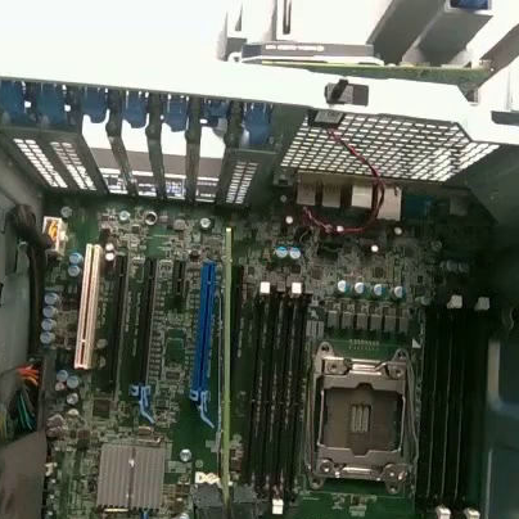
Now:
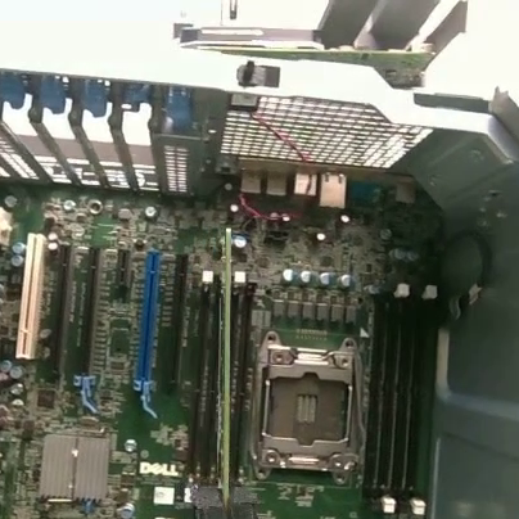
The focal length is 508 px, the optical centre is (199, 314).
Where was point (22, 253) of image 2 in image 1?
[79, 263]
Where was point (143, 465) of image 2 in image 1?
[198, 475]
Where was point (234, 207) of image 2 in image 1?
[289, 219]
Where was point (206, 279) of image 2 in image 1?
[263, 290]
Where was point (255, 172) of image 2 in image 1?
[310, 185]
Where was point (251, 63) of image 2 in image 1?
[343, 82]
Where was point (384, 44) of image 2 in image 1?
[433, 59]
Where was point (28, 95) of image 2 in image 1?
[108, 110]
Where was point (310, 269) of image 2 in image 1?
[362, 280]
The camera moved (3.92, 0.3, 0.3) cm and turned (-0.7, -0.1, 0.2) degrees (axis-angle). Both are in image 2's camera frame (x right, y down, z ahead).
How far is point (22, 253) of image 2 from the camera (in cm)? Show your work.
Same point in image 1: (79, 263)
Lens distortion: small
Corrected for the turn = (79, 263) rotated by (0.7, 0.1, -0.2) degrees = (80, 257)
Shift in x = 80 − 22 = 58 px
Pixels from centre = 80 − 199 = -119 px
Depth = (focal length × move right − pixels from centre × move ahead) ÷ shift = (508 × 3.92 − (-119) × 0.3) ÷ 58 = (1991.36 − (-35.7)) ÷ 58 = 2027.06 ÷ 58 = 34.9 cm
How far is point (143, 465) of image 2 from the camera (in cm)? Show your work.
Same point in image 1: (198, 475)
Lens distortion: small
Corrected for the turn = (198, 475) rotated by (0.7, 0.1, -0.2) degrees = (199, 468)
Shift in x = 199 − 143 = 56 px
Pixels from centre = 199 − 199 = 0 px
Depth = (focal length × move right − pixels from centre × move ahead) ÷ shift = (508 × 3.92 − 0 × 0.3) ÷ 56 = (1991.36 − 0) ÷ 56 = 1991.36 ÷ 56 = 35.6 cm
